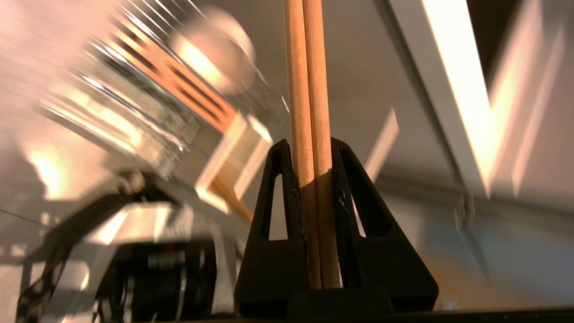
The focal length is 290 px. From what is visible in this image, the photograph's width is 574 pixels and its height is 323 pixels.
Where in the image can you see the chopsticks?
(309, 89)

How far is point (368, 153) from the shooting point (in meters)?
0.502

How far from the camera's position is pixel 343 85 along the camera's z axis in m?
0.575
